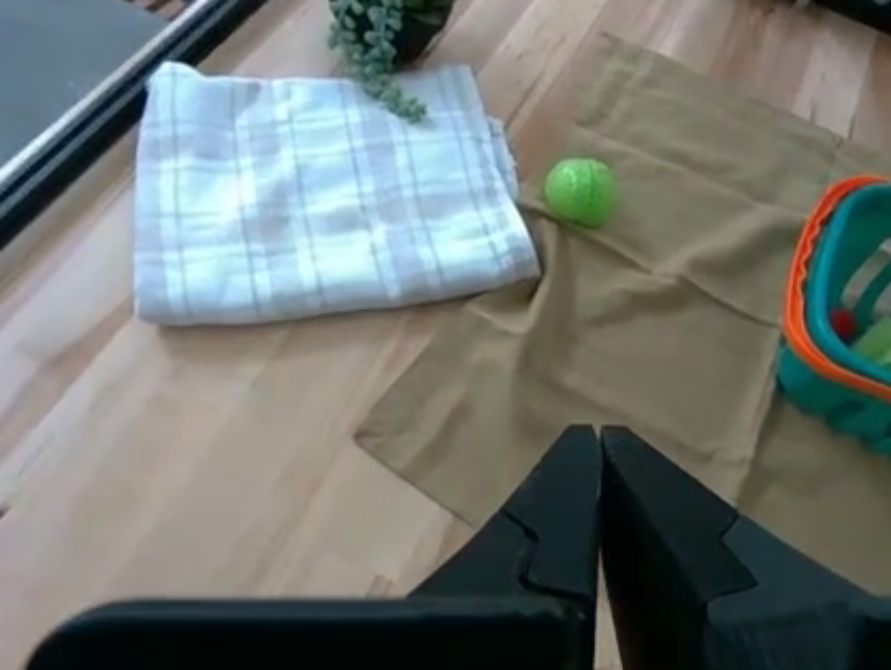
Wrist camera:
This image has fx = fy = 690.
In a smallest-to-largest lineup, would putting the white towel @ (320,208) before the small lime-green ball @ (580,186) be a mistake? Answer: yes
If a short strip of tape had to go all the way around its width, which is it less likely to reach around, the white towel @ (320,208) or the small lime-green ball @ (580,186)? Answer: the white towel
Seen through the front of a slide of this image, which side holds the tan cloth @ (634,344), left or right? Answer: right
